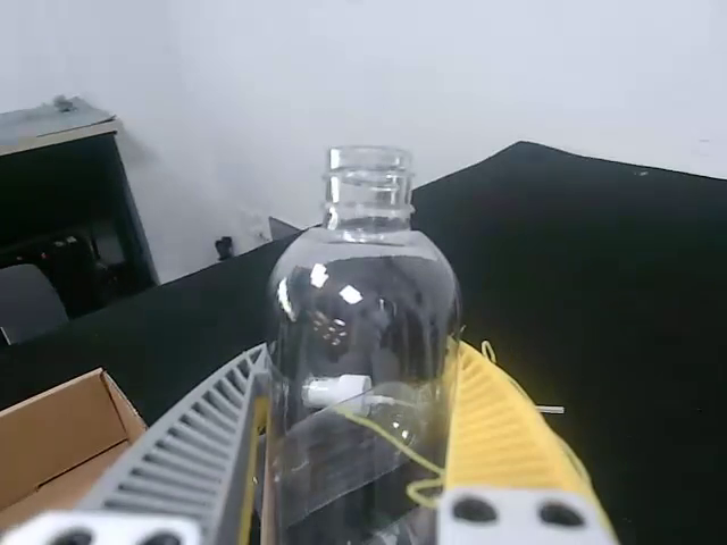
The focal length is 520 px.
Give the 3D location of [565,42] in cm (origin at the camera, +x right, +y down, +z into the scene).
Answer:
(24.6, -25.6, 59.4)

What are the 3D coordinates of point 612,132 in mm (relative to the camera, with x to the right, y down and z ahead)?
(297, -151, 587)

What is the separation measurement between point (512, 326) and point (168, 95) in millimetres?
1451

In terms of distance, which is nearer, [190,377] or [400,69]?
[190,377]

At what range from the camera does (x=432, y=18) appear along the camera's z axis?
2.421 ft

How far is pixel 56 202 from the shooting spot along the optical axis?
4.541 feet

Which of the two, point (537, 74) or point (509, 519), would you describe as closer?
point (509, 519)

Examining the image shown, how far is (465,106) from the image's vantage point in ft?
2.463

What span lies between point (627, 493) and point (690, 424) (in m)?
0.065

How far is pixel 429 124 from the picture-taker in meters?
0.826

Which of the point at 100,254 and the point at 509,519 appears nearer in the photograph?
the point at 509,519

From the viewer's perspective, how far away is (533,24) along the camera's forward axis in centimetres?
61.6

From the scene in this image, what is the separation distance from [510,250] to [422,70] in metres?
0.419

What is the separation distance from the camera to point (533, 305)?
0.400 m

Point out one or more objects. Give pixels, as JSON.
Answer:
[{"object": "clear plastic bottle", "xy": [364, 342]}]

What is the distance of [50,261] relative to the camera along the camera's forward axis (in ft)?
4.654

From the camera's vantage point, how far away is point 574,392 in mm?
309

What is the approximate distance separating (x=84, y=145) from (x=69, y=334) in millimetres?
1098
